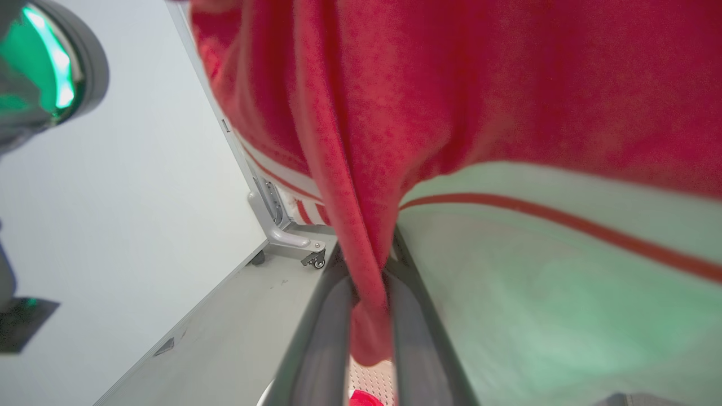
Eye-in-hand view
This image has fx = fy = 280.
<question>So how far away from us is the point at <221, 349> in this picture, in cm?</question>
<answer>67.9 centimetres.</answer>
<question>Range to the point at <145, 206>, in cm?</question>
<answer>57.8 centimetres.</answer>
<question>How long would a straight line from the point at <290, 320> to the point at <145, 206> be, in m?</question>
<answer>0.427 metres.</answer>
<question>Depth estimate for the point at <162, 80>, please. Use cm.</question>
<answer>58.4 centimetres.</answer>
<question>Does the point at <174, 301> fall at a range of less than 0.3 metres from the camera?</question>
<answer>No.</answer>
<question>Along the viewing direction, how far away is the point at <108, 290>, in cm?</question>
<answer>52.8 centimetres.</answer>
